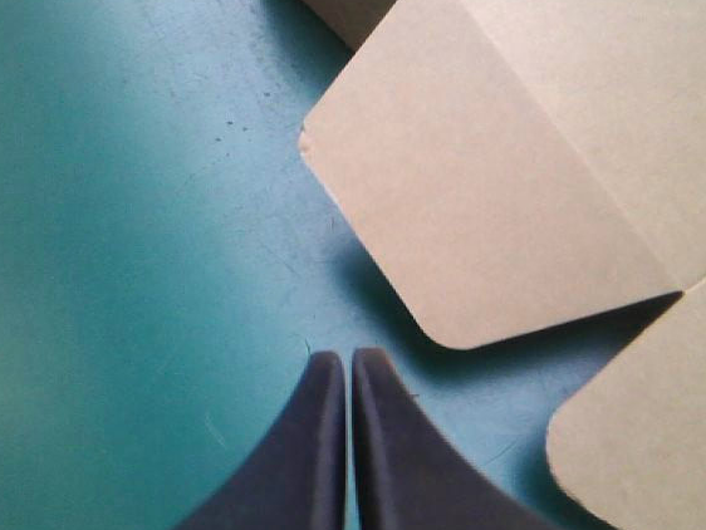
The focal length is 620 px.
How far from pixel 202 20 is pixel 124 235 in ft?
0.54

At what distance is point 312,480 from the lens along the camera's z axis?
76mm

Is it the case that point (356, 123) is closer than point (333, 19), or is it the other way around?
point (356, 123)

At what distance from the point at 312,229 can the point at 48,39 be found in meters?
0.24

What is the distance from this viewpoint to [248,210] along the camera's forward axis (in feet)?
1.08

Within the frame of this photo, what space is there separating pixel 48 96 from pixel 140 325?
17.6cm

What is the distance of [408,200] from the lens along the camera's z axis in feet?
0.77

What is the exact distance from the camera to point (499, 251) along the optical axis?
0.22 meters

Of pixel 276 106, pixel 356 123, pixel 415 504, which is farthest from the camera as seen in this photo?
pixel 276 106

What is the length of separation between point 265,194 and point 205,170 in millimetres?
39

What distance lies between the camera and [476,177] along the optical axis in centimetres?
22.2

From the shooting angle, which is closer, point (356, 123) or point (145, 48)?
point (356, 123)

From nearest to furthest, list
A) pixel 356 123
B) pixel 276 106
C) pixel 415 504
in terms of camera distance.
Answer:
pixel 415 504, pixel 356 123, pixel 276 106

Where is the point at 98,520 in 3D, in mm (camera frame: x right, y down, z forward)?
(-104, 105, 261)

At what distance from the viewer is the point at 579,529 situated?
24.8 cm

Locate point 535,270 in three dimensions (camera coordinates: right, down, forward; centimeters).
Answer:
(6.4, 0.2, 21.9)

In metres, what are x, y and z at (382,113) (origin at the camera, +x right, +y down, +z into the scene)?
(0.011, -0.058, 0.235)

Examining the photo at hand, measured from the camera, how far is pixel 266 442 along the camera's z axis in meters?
0.09

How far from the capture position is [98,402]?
28.5 centimetres

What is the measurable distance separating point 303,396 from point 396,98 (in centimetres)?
15.9

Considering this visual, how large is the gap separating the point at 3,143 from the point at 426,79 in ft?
0.89

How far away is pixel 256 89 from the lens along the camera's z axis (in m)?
0.37
